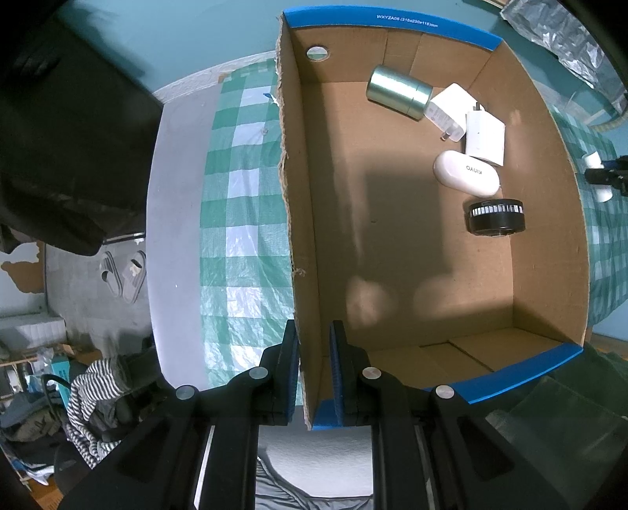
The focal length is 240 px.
[request] Which one is less deep in the scene, the spot at 197,83 or the white oval case at 467,173? Answer in a sentence.
[reply] From the camera's viewpoint, the closer of the spot at 197,83 and the white oval case at 467,173 is the white oval case at 467,173.
[request] So how far away from us is the metal tin at 398,90 in this picture? Answer in inches. Answer in a sentence.
[reply] The metal tin at 398,90 sits 7 inches from the camera.
[request] The spot at 353,463 further away than the spot at 448,317?
[reply] yes
[request] Let me know the depth of the spot at 322,396. Answer in inches. Answer in a sentence.
[reply] The spot at 322,396 sits 5 inches from the camera.
[request] What depth would a depth sensor at the camera report for the spot at 138,141? Answer in inches. Answer in a sentence.
[reply] The spot at 138,141 lies at roughly 22 inches from the camera.
[request] what is distance of the spot at 136,244 to the camera
Answer in inches. Answer in a sentence.
[reply] The spot at 136,244 has a depth from the camera of 39 inches.
[request] Give me the depth of the spot at 350,203. Answer in inches. Answer in a sentence.
[reply] Relative to the camera, the spot at 350,203 sits at a depth of 8 inches.
[request] Measure the metal tin at 398,90 to the spot at 350,203, straight line. Answer in inches. Answer in a sentence.
[reply] The direct distance between the metal tin at 398,90 and the spot at 350,203 works out to 5 inches.
